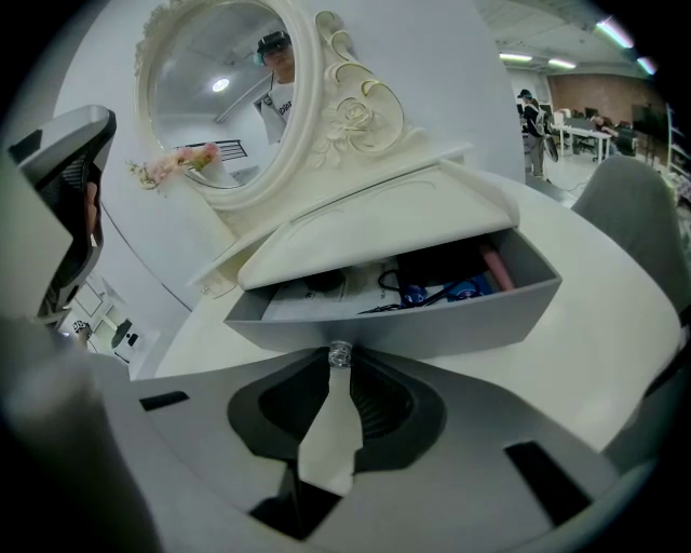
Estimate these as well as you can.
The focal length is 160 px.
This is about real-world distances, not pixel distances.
From the spot at (x=355, y=148) to the spot at (x=301, y=196) it is 6.1 inches.
The spot at (x=301, y=196) appears at a camera distance of 13.5 inches.
Of the pair the spot at (x=252, y=266) and the spot at (x=281, y=365), the one farther out is the spot at (x=252, y=266).
From where the picture was taken, the spot at (x=312, y=197) is about 13.4 inches away.
Between the spot at (x=252, y=266) and the spot at (x=371, y=218), the distance is 5.7 inches.
Of the spot at (x=371, y=218) and the spot at (x=355, y=148), the one sitting further away is the spot at (x=355, y=148).
